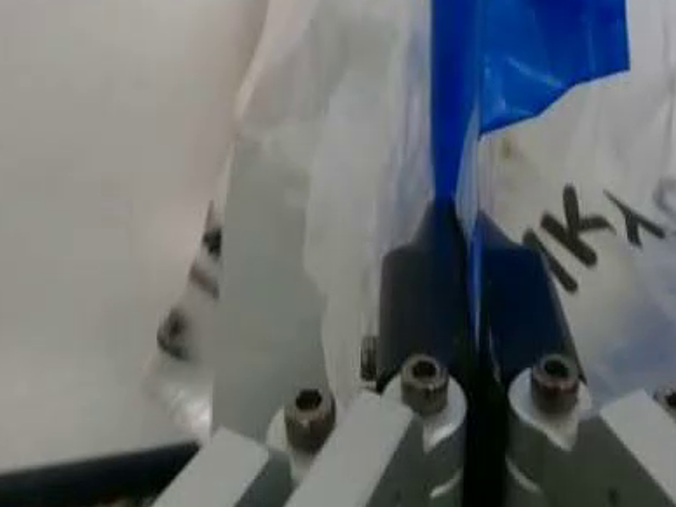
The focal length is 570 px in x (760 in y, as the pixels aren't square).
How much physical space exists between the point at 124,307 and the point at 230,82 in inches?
6.09

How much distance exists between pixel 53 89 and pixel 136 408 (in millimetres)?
213

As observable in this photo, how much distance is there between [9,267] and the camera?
1.293 ft

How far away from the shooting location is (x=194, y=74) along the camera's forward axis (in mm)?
364

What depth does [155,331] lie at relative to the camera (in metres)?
0.45

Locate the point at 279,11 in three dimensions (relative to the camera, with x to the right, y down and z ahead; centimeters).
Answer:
(-3.2, -10.2, 32.0)

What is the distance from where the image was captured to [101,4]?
328 millimetres

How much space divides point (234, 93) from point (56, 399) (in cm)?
23.4

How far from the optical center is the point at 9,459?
47.8 centimetres

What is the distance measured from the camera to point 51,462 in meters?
0.49

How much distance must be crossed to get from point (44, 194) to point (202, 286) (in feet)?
0.35

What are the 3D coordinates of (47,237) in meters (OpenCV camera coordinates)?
(-0.188, -0.008, 0.392)

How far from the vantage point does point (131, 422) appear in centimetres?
48.5

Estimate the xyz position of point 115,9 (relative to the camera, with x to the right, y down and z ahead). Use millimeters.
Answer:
(-124, -104, 331)

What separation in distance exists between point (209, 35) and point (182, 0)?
0.074ft

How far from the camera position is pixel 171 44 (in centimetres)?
35.1

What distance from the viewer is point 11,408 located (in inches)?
17.83

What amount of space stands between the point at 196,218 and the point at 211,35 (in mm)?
102
